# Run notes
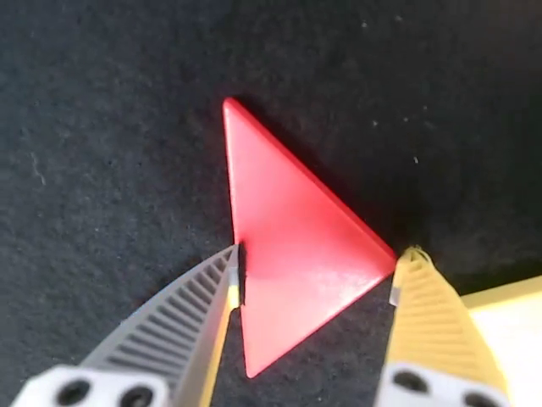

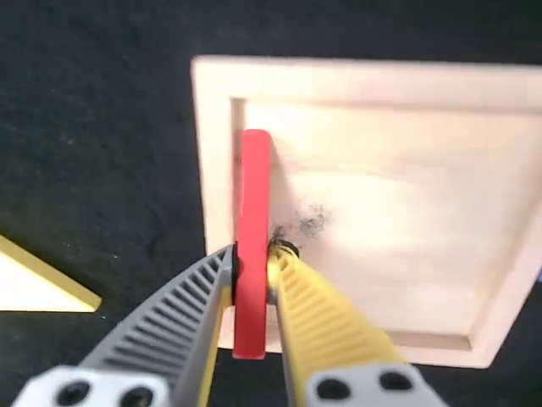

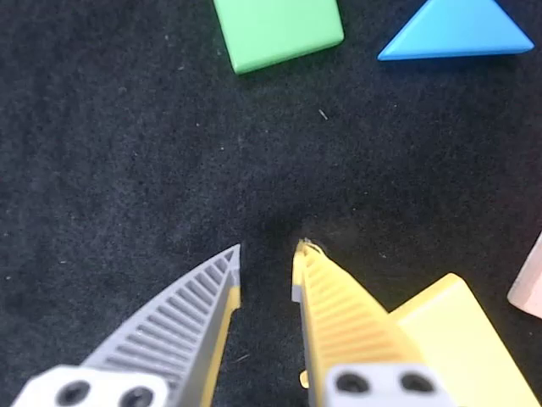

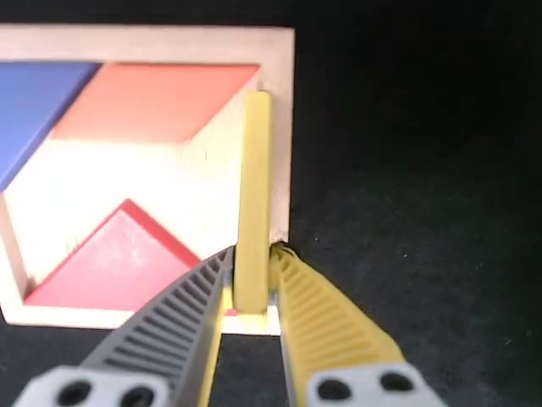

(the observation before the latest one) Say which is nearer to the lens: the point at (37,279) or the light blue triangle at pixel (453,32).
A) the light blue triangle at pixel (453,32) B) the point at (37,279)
A)
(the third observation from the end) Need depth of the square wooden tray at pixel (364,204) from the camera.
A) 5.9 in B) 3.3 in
A)
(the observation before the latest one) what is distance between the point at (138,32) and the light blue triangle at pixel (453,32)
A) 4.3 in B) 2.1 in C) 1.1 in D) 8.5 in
A)
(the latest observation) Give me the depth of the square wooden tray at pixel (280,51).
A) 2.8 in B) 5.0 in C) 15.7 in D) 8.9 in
B)
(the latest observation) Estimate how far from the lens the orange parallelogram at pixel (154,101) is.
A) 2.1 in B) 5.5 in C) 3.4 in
B)
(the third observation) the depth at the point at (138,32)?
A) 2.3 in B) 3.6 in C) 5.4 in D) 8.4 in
C)
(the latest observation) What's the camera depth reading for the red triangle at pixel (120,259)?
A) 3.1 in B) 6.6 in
B)
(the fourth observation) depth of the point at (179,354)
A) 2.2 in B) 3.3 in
B)
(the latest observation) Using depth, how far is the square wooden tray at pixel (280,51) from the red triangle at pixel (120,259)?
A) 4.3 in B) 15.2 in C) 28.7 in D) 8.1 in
A)
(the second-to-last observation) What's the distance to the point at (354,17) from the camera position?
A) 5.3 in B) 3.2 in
A)
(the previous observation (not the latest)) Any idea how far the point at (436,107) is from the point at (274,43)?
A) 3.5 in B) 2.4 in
B)
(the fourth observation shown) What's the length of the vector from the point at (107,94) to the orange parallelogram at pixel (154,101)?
0.7 in
